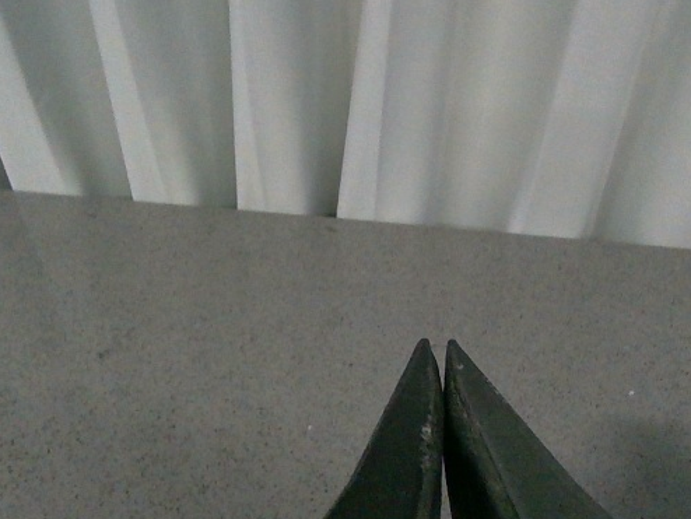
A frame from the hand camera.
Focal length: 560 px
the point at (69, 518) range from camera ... 0.36 metres.
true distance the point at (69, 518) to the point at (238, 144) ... 0.40 metres.
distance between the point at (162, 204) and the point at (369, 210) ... 0.25 metres.
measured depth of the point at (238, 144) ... 0.62 metres.
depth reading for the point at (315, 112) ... 0.60 metres.
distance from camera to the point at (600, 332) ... 0.49 metres.
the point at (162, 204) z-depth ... 0.68 metres.
